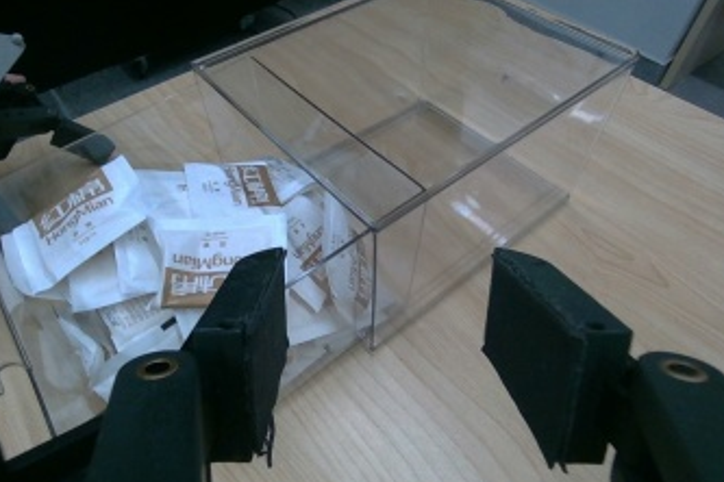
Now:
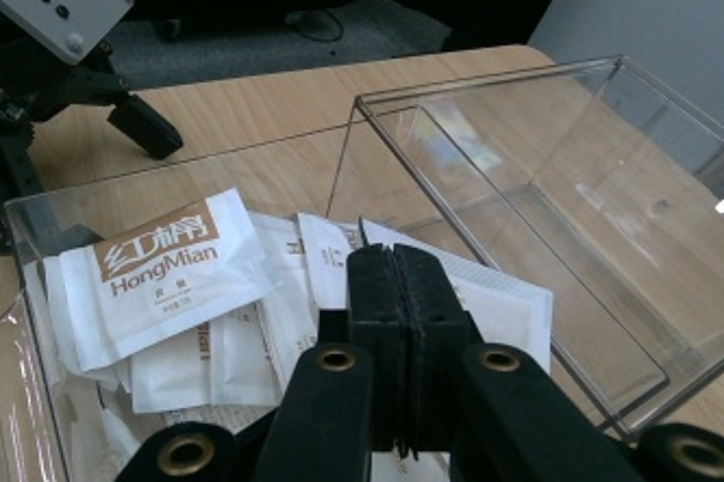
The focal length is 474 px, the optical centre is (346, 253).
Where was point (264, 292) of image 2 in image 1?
[143, 216]
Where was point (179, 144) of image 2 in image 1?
[112, 148]
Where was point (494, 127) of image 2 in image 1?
[343, 58]
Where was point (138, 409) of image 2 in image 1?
[76, 309]
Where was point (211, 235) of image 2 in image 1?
[107, 189]
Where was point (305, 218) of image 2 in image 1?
[190, 166]
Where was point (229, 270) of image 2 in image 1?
[123, 209]
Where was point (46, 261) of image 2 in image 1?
[3, 237]
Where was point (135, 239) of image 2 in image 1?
[57, 206]
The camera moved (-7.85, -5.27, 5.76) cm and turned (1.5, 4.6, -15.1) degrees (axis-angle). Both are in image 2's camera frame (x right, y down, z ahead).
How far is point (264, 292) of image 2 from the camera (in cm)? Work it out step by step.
Match in image 1: (143, 216)
Lens distortion: small
Without the rotation = (143, 216) rotated by (-1.5, -4.6, 15.1) degrees = (113, 169)
Parallax in x = 113 - 264 = -151 px
Pixels from centre = 113 - 346 = -233 px
Depth = (focal length × move right - pixels from centre × move ahead) / parallax = (474 × (-7.85) - (-233) × 5.76) / (-151) = (-3720.9 - (-1342.08)) / (-151) = -2378.82 / (-151) = 15.8 cm
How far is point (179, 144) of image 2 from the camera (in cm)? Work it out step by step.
Match in image 1: (112, 148)
Lens distortion: small
Without the rotation = (112, 148) rotated by (-1.5, -4.6, 15.1) degrees = (101, 93)
Parallax in x = 101 - 179 = -78 px
Pixels from centre = 101 - 346 = -245 px
Depth = (focal length × move right - pixels from centre × move ahead) / parallax = (474 × (-7.85) - (-245) × 5.76) / (-78) = (-3720.9 - (-1411.2)) / (-78) = -2309.7 / (-78) = 29.6 cm
